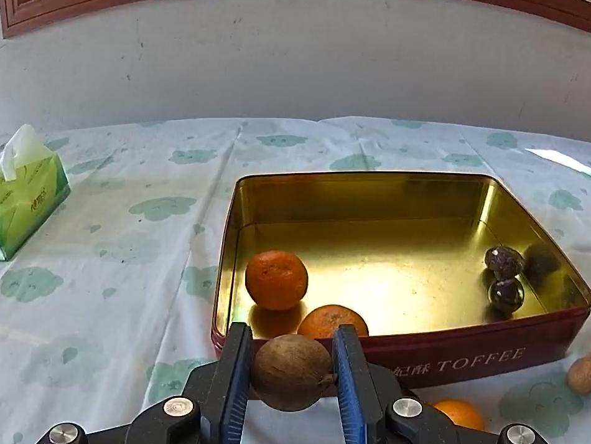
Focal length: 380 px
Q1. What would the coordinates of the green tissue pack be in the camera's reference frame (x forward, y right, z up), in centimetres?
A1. [31.5, -27.3, 4.7]

